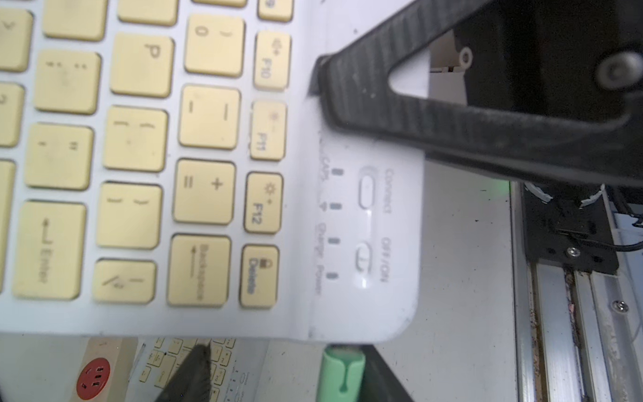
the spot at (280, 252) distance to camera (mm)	76
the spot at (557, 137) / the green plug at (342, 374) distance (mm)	69
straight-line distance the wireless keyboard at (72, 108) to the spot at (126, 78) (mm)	14
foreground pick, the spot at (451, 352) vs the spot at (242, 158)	spot at (242, 158)
